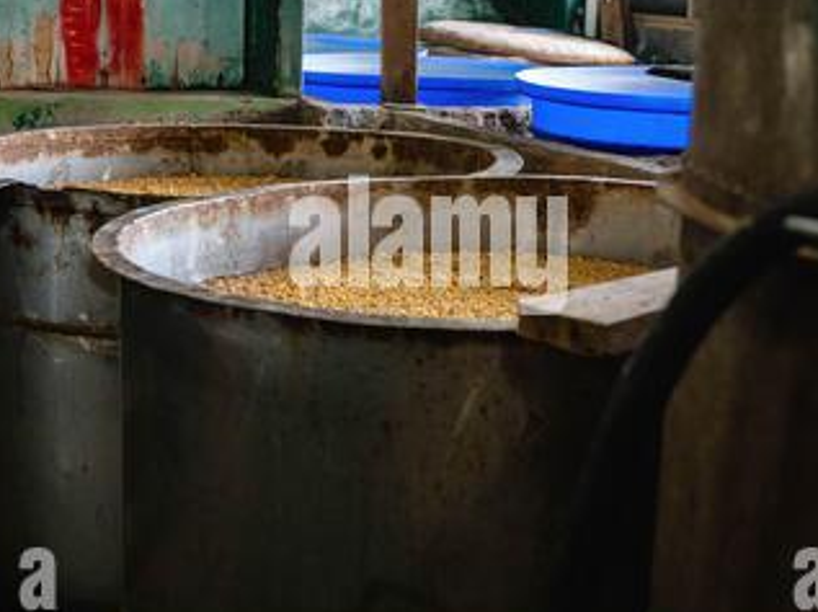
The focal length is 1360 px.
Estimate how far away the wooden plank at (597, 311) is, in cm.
175.4
